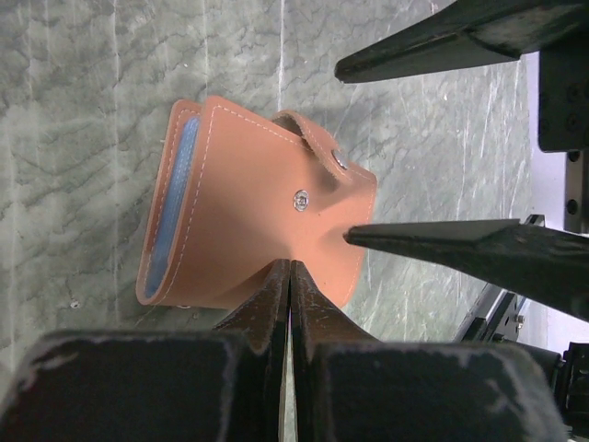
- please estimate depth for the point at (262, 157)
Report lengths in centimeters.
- About 13.5 centimeters.
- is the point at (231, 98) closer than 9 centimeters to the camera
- no
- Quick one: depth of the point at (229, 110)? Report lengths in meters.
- Around 0.124 meters.
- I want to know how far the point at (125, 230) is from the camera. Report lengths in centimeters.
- 12.5 centimeters from the camera.
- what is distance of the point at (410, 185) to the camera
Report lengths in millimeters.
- Roughly 264 millimeters.
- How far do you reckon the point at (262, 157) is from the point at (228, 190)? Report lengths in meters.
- Approximately 0.020 meters.
